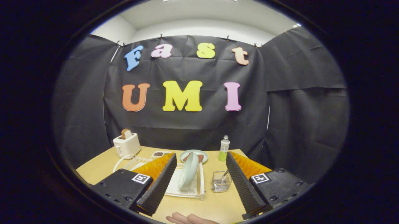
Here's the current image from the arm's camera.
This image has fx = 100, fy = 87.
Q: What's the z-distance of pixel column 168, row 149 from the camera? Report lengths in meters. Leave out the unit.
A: 0.860
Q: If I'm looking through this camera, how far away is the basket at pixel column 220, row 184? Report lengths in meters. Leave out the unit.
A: 0.309
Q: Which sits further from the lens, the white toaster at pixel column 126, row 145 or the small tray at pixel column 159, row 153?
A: small tray
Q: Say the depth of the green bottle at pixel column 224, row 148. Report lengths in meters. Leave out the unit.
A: 0.605
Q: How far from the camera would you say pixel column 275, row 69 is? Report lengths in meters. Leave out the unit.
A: 0.700
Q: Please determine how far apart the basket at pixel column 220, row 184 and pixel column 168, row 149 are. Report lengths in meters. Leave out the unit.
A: 0.679
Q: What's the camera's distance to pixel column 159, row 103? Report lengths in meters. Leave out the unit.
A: 0.818
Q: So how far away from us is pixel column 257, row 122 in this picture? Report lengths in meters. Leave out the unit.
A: 0.909
